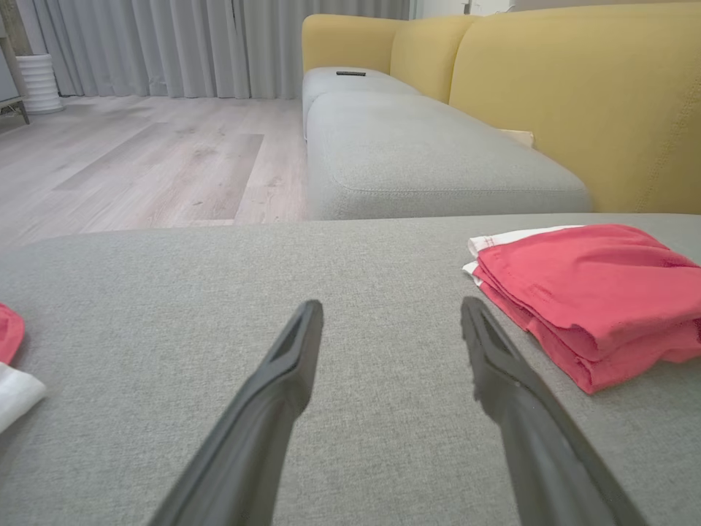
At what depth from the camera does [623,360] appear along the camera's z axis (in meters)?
0.20

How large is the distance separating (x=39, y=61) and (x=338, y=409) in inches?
138.70

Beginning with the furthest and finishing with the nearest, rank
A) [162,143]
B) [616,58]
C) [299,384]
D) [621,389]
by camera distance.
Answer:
[162,143] → [616,58] → [621,389] → [299,384]

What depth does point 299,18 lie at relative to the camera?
3.26 meters

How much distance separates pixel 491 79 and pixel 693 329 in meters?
1.24

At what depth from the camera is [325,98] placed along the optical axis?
1391 millimetres

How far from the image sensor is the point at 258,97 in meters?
3.59

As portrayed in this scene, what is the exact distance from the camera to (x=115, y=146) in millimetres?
2038

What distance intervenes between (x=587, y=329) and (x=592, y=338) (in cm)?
1.8

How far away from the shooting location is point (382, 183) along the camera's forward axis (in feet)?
2.11

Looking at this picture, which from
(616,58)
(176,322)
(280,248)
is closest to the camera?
(176,322)

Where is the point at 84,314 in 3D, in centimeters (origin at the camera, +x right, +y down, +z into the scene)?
(-19.6, 3.8, 27.8)

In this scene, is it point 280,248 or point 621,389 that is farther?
point 280,248

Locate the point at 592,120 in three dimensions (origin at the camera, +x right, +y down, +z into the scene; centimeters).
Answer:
(53.5, -31.9, 73.8)

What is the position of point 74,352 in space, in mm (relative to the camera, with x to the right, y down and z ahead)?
(-180, 59, 245)

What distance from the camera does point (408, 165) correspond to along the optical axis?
2.245 ft

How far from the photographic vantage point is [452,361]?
0.23m

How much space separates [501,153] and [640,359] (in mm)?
667

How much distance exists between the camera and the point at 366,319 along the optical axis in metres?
0.26

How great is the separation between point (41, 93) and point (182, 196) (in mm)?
2141

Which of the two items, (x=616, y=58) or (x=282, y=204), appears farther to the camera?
(x=282, y=204)

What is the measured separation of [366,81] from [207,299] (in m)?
1.70
